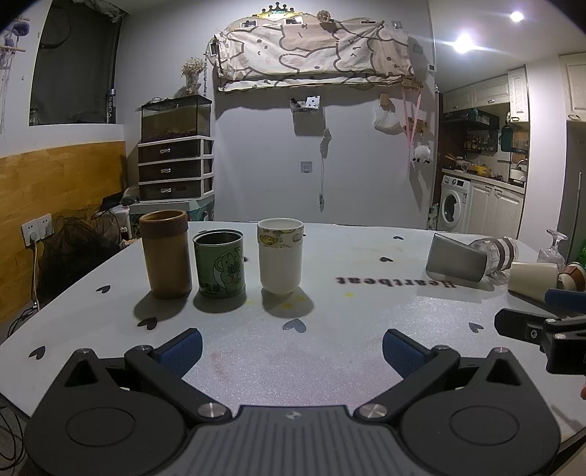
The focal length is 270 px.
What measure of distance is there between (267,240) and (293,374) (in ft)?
0.57

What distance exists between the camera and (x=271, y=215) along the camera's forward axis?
1.36 m

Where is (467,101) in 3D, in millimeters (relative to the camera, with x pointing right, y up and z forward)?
(1922, 1827, 2142)

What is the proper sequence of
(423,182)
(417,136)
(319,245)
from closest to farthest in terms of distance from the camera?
(319,245) < (417,136) < (423,182)

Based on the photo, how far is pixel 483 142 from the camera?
8.057 ft

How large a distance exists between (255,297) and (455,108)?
3431 mm

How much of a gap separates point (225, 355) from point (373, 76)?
1.32 metres

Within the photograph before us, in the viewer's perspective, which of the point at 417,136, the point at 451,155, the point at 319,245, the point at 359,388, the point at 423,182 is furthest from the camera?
the point at 451,155

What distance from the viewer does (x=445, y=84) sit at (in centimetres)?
221.8

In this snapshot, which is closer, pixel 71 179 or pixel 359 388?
pixel 359 388

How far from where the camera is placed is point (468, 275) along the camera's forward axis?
429 millimetres

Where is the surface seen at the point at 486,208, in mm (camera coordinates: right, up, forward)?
(1810, 551, 2040)

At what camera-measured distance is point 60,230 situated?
2.491ft

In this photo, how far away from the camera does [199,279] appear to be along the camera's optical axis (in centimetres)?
38.6

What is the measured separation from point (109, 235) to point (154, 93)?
0.80 m

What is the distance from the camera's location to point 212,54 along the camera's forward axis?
1009 millimetres

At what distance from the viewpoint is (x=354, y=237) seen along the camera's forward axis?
2.163 ft

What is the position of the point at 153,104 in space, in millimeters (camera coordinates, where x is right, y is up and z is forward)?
(-645, 755, 981)

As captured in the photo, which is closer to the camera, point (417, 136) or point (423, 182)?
point (417, 136)

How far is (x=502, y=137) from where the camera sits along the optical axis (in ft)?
6.84

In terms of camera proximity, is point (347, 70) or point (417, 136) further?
point (417, 136)

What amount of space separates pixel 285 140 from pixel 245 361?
1.17 meters

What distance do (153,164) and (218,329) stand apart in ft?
3.49
